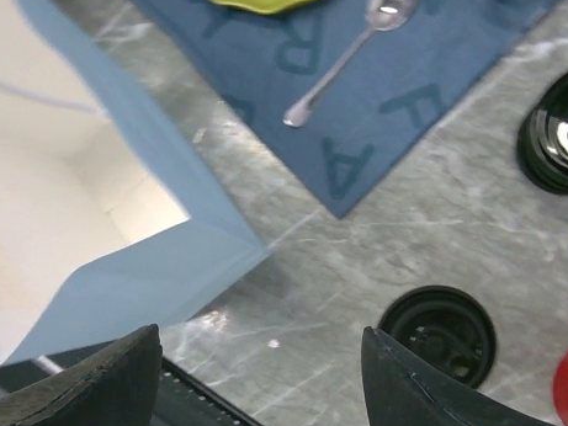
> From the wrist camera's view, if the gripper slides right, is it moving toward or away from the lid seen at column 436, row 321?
toward
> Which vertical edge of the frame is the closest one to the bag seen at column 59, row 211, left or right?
left
